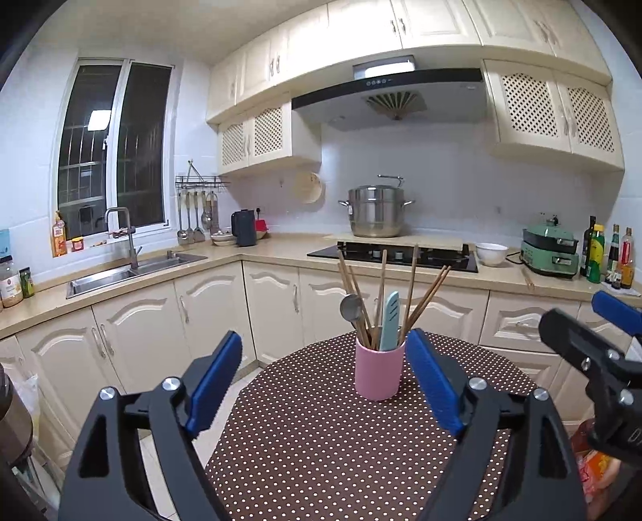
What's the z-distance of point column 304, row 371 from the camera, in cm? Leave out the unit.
46.1
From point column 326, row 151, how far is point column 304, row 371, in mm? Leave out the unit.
1466
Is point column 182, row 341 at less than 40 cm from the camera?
no
